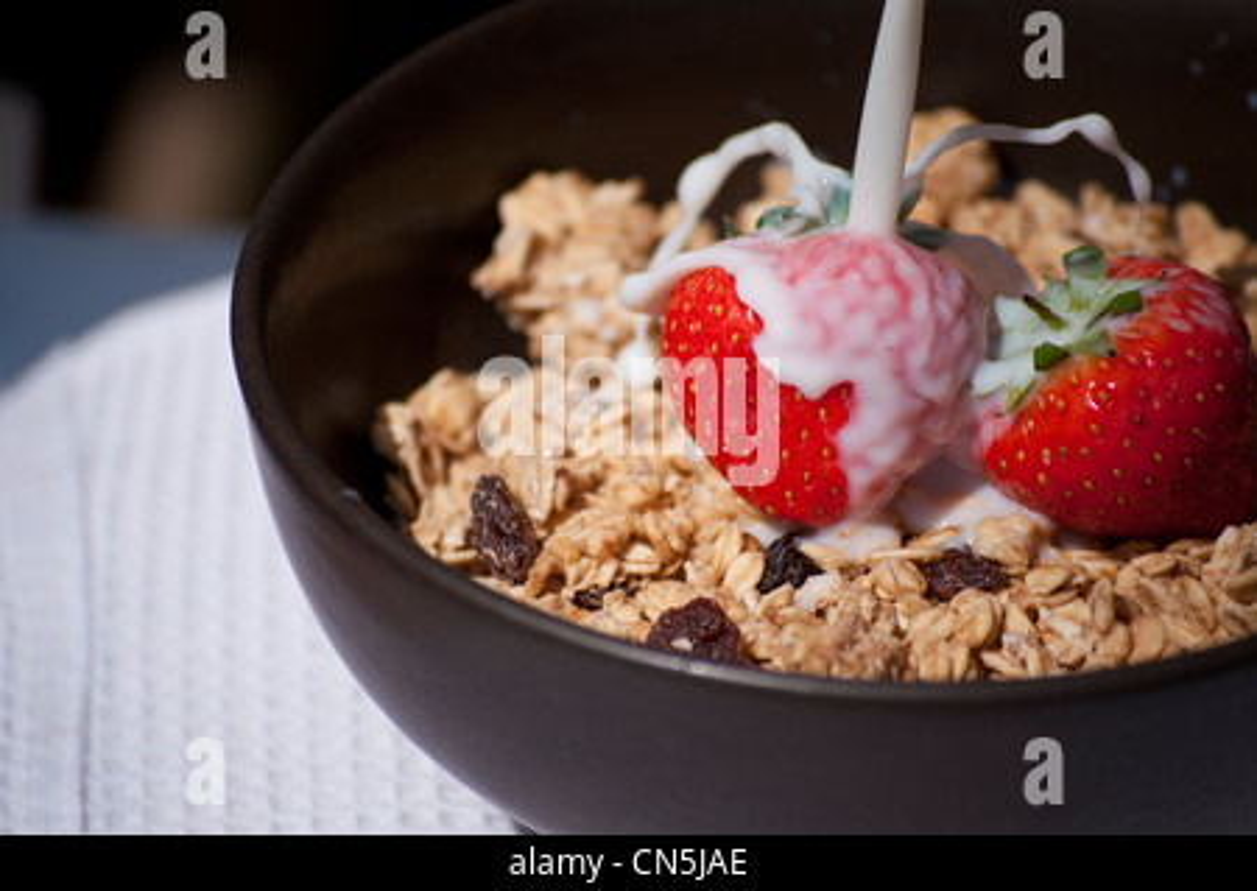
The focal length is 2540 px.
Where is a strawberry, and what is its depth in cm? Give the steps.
Pixel: (819, 367)
Endpoints: (666, 375), (979, 356)
Apparent size = √((979 − 666)² + (375 − 356)²) = 314 px
Actual size ≈ 3.4 cm
Distance = focal length × actual size / apparent size = 2540 × 3.4 / 314 = 27.5 cm
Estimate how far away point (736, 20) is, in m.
0.334
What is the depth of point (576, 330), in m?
0.318
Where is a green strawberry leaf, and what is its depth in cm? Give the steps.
Pixel: (1057, 325)
Endpoints: (973, 389), (1157, 280)
Apparent size = √((1157 − 973)² + (389 − 280)²) = 214 px
Actual size ≈ 2.3 cm
Distance = focal length × actual size / apparent size = 2540 × 2.3 / 214 = 27.3 cm
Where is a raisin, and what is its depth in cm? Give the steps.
Pixel: (501, 529)
Endpoints: (484, 476), (518, 582)
Apparent size = √((518 − 484)² + (582 − 476)²) = 111 px
Actual size ≈ 1.2 cm
Distance = focal length × actual size / apparent size = 2540 × 1.2 / 111 = 27.5 cm
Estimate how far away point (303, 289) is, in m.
0.294
